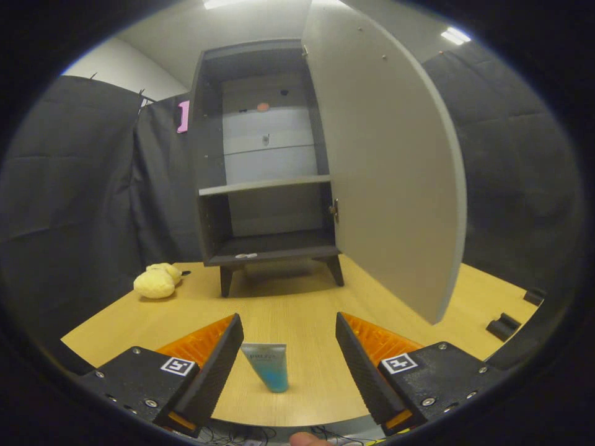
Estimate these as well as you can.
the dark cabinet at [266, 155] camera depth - 71.1 centimeters.
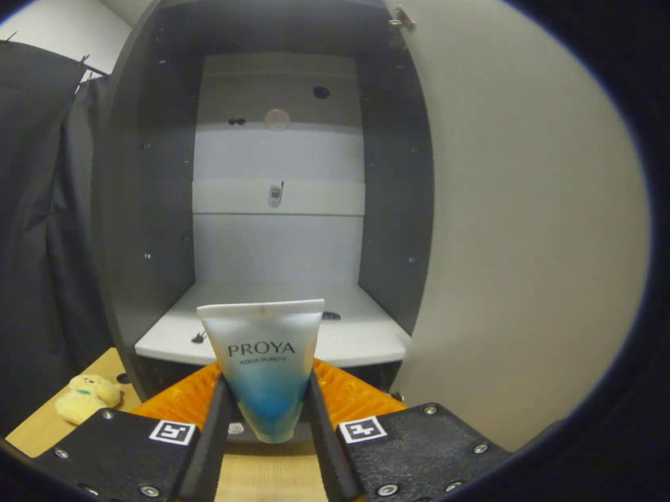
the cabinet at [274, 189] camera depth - 47.5 centimeters.
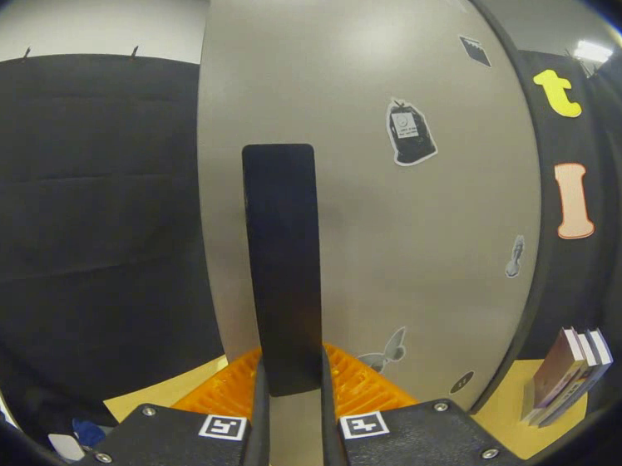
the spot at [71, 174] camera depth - 60.2 centimeters.
